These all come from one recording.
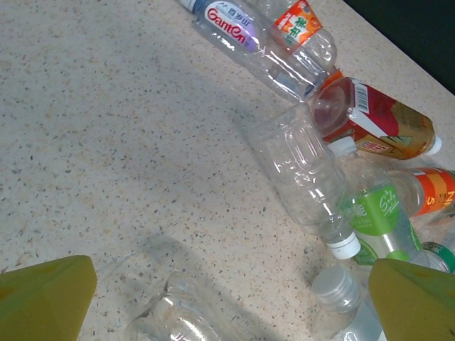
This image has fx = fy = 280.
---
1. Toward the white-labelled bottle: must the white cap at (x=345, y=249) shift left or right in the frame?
Left
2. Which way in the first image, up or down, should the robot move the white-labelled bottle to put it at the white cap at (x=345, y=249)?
Down
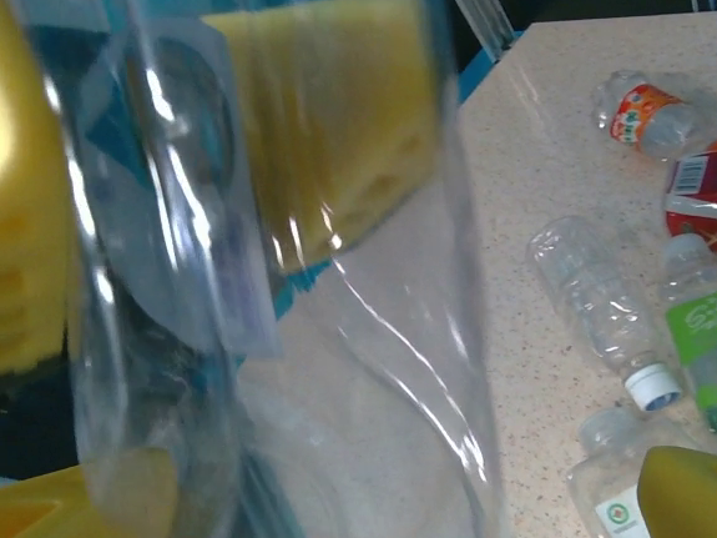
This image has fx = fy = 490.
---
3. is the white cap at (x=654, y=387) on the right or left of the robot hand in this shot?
Right
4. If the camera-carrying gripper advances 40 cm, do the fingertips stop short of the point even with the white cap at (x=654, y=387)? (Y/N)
N
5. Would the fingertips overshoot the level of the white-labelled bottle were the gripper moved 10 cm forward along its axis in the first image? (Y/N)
N
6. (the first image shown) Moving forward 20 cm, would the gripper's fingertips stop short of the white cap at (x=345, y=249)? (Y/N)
N
